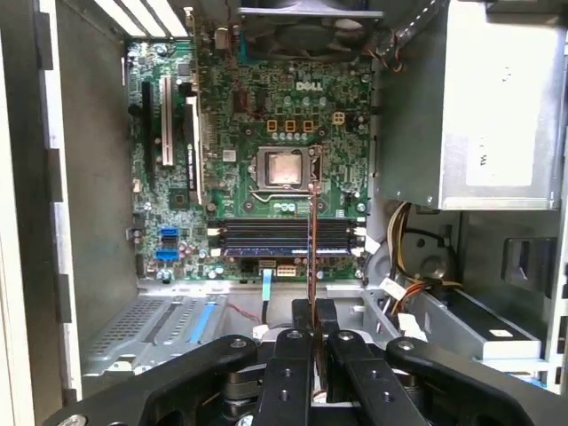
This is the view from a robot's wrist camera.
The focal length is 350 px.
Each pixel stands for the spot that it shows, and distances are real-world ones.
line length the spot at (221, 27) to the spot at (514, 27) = 229 mm.
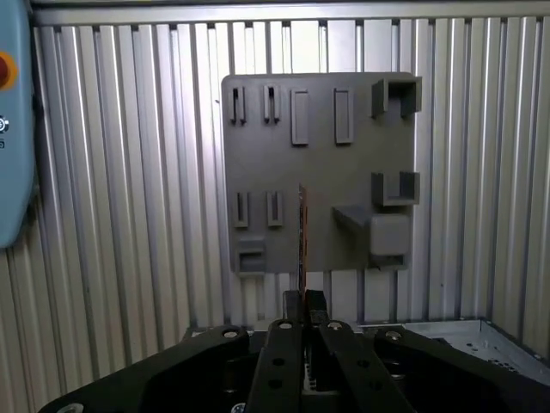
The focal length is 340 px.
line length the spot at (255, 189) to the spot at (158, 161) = 111 mm.
